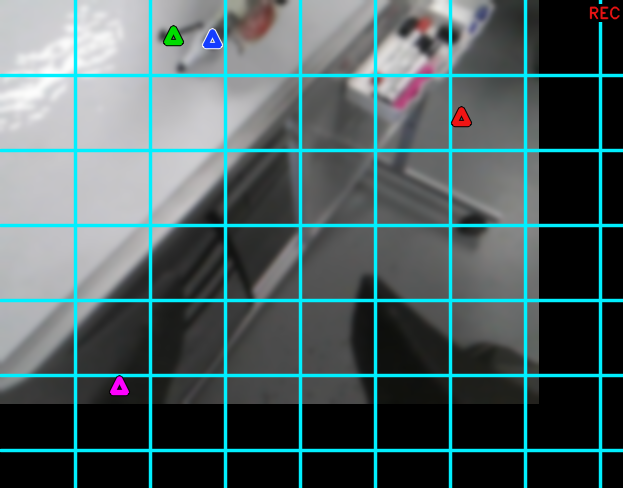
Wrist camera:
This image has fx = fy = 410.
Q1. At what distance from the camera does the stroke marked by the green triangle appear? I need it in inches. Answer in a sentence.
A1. The camera is 11.3 inches from the stroke marked by the green triangle.

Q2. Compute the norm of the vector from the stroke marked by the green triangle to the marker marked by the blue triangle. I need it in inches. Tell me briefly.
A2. 1.1 inches or so.

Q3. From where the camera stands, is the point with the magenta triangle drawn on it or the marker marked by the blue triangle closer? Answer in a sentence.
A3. The point with the magenta triangle drawn on it is closer.

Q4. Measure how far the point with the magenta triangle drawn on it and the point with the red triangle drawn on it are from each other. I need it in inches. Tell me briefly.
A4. Looks like 57.8 inches.

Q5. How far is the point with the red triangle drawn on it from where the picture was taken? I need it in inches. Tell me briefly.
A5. Maybe 53.5 inches.

